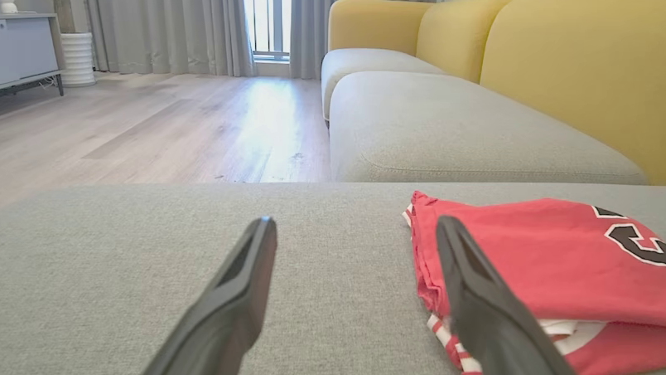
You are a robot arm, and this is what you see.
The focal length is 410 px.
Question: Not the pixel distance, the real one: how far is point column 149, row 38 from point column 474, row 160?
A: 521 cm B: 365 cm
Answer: B

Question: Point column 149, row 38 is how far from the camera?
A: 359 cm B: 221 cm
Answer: A

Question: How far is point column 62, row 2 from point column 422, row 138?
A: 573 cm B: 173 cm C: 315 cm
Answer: C

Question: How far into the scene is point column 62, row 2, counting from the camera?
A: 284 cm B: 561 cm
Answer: A

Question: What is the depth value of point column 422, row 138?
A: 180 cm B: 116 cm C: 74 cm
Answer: C

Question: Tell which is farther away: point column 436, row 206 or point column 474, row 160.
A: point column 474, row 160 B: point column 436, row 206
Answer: A

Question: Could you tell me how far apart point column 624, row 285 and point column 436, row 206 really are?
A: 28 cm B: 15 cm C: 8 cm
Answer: B

